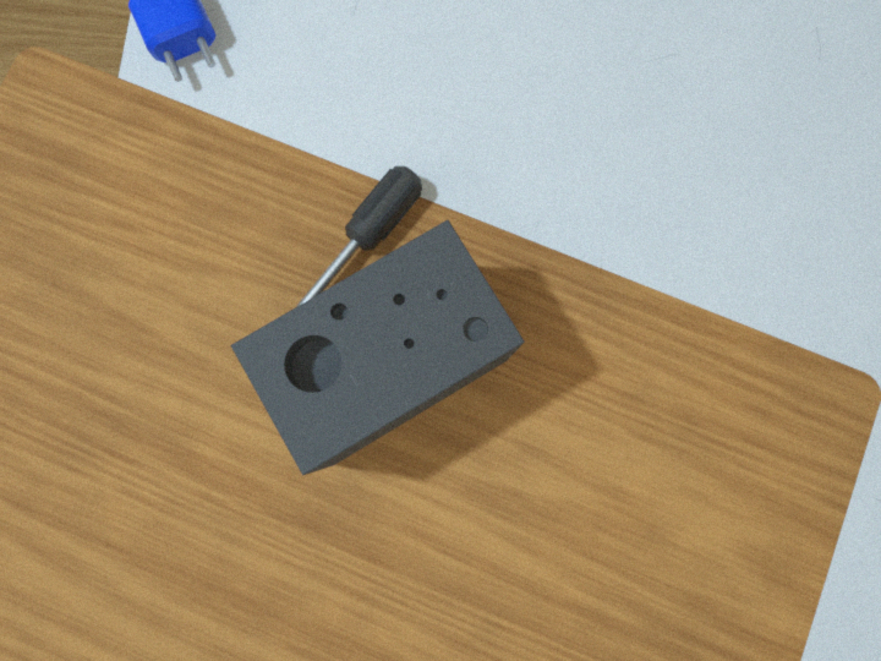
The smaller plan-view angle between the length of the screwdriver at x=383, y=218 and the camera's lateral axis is 52 deg.
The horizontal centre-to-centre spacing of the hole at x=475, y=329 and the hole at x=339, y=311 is 6 centimetres.
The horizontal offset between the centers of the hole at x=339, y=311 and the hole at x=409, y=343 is 3 centimetres.
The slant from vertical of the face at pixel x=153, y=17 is 89 deg.
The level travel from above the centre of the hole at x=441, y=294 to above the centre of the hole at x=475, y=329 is 2 centimetres.
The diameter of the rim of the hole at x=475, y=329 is 1 centimetre.
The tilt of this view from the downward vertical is 9 deg.
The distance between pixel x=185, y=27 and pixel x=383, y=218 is 15 centimetres.
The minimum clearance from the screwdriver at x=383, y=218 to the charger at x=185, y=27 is 11 centimetres.
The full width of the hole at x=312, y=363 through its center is 2 centimetres.
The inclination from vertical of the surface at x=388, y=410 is 90 deg.
